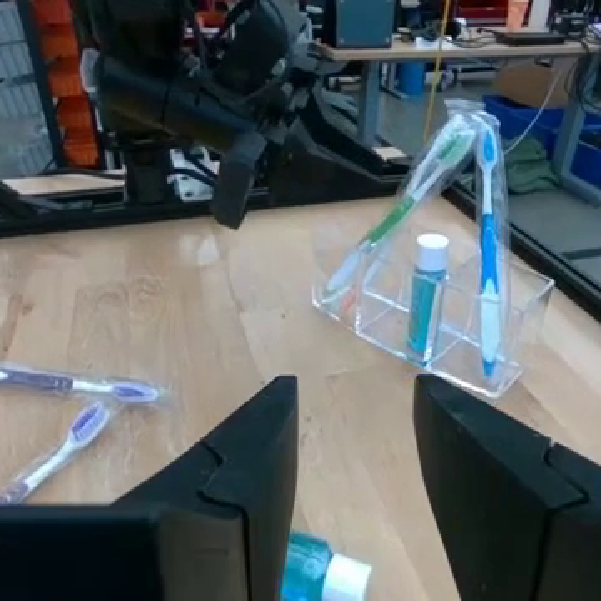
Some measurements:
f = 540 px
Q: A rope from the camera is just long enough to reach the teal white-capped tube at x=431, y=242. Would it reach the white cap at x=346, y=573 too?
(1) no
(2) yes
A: 2
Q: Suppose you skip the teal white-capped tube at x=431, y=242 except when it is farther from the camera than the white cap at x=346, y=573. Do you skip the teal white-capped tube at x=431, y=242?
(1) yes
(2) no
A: 2
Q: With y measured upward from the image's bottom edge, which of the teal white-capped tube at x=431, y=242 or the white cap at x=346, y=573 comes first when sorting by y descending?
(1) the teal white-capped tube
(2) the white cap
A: 1
